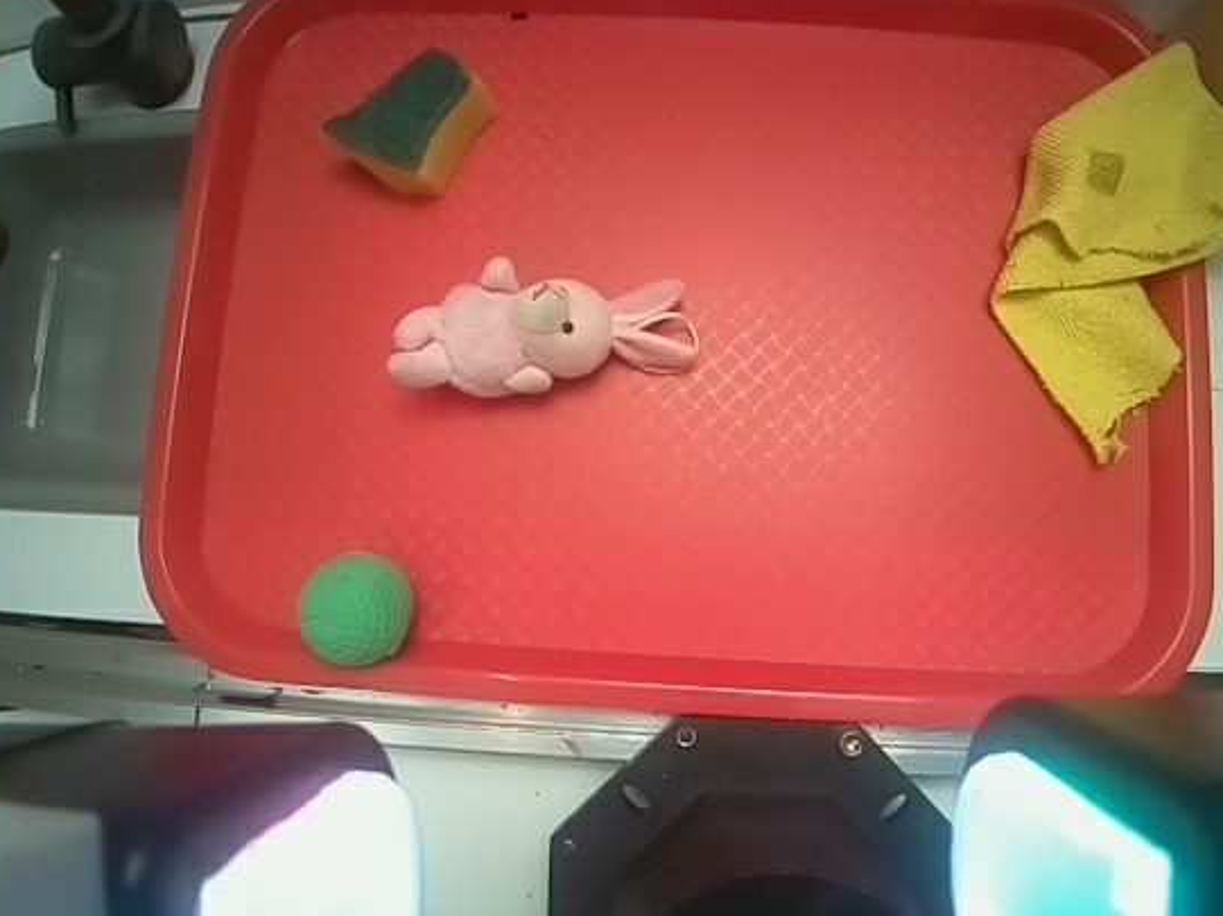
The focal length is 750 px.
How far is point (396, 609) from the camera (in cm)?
26.8
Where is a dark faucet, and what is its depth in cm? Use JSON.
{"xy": [77, 32], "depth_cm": 28.9}
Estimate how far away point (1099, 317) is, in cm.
28.9
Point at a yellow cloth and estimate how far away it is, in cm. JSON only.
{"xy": [1117, 231], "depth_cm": 29.0}
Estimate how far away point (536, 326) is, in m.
0.262
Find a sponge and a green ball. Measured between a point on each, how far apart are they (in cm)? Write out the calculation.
Sponge: pixel (408, 123), depth ≈ 28.3 cm
Green ball: pixel (356, 609), depth ≈ 25.9 cm
Difference across the image ≈ 18.5 cm
Depth difference = 28.3 − 25.9 = 2.4 cm
Straight-line distance = √(difference across the image² + depth difference²) = √(18.5² + 2.4²) = 18.7 cm
